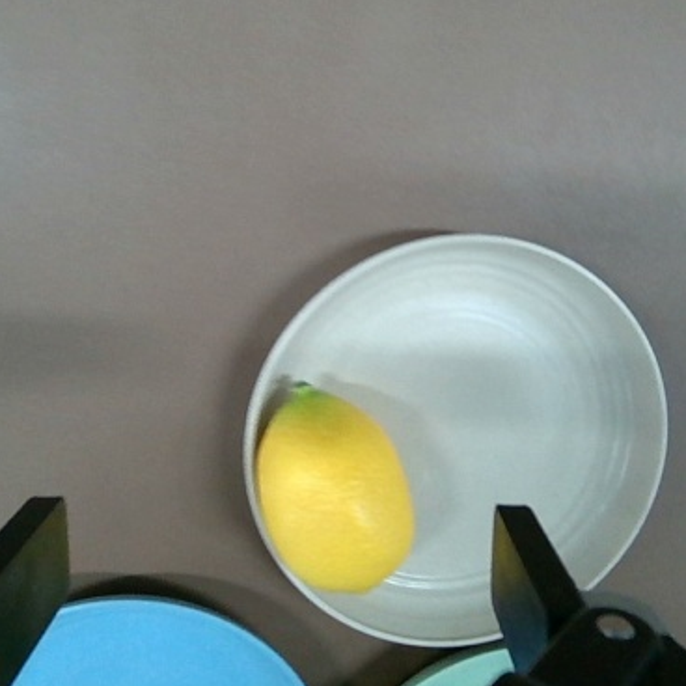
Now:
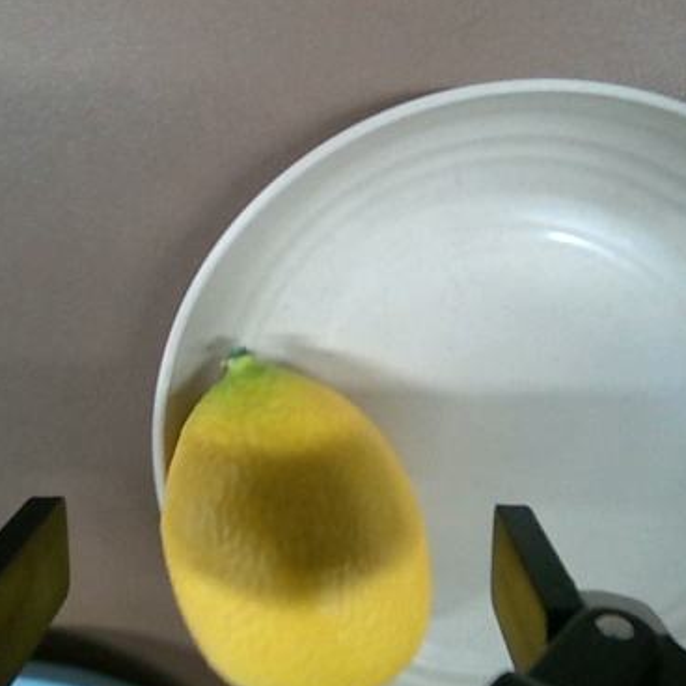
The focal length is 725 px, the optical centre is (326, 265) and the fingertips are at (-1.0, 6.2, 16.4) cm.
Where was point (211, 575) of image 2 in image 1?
[299, 508]
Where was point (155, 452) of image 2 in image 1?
[248, 441]
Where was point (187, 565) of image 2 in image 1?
[284, 503]
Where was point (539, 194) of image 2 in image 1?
[471, 293]
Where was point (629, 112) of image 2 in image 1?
[520, 252]
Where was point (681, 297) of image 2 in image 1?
[548, 353]
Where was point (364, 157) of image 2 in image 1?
[375, 273]
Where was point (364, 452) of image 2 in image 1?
[381, 440]
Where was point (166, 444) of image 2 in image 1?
[256, 436]
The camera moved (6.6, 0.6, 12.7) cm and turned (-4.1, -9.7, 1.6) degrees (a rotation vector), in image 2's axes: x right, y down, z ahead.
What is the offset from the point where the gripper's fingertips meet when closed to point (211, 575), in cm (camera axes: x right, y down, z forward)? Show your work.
Match in image 1: (299, 508)
Lens distortion: small
Corrected for the turn = (299, 508) rotated by (4.1, 9.7, -1.6) degrees = (428, 452)
Disparity in x = 428 − 211 = 217 px
Pixels from centre = 428 − 326 = 102 px
Depth = (focal length × move right − pixels from centre × move ahead) / disparity = (725 × 6.6 − 102 × 12.7) / 217 = (4785 − 1295.4) / 217 = 3489.6 / 217 = 16.1 cm
Right of the camera = (x − centre x) × depth / focal length = (211 − 326) × 16.1 / 725 = -2.6 cm
Down from the camera = (y − centre y) × depth / focal length = (575 − 265) × 16.1 / 725 = 6.9 cm
Offset = (right, down, depth) − fingertips = (-2.6, 6.9, 16.1) − (-1.0, 6.2, 16.4) = (-1.6, 0.7, -0.3) cm
Between the fingers? yes
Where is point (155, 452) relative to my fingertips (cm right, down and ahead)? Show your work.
Match in image 1: (248, 441)
Lens distortion: small
Corrected for the turn = (248, 441) rotated by (4.1, 9.7, -1.6) degrees = (376, 387)
Disparity in x = 376 − 155 = 221 px
Pixels from centre = 376 − 326 = 50 px
Depth = (focal length × move right − pixels from centre × move ahead) / disparity = (725 × 6.6 − 50 × 12.7) / 221 = (4785 − 635) / 221 = 4150 / 221 = 18.8 cm
Right of the camera = (x − centre x) × depth / focal length = (155 − 326) × 18.8 / 725 = -4.4 cm
Down from the camera = (y − centre y) × depth / focal length = (452 − 265) × 18.8 / 725 = 4.8 cm
Offset = (right, down, depth) − fingertips = (-4.4, 4.8, 18.8) − (-1.0, 6.2, 16.4) = (-3.4, -1.4, 2.4) cm
Between the fingers? no
